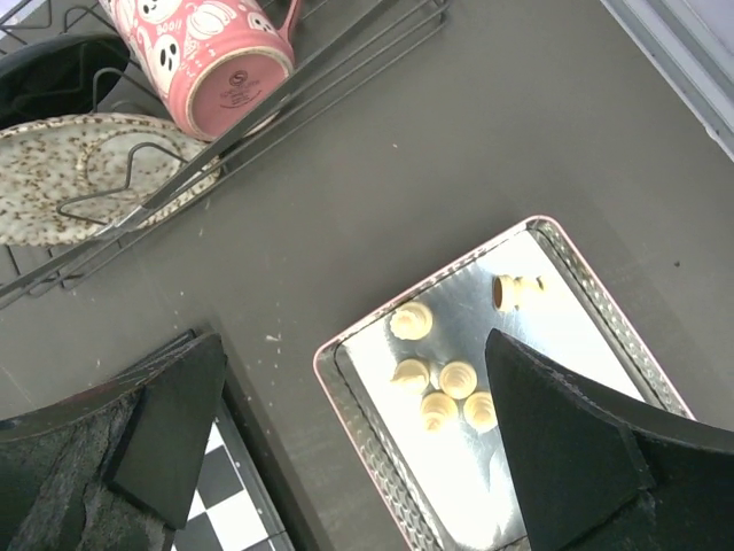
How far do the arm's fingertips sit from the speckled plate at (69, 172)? About 25.9 centimeters.
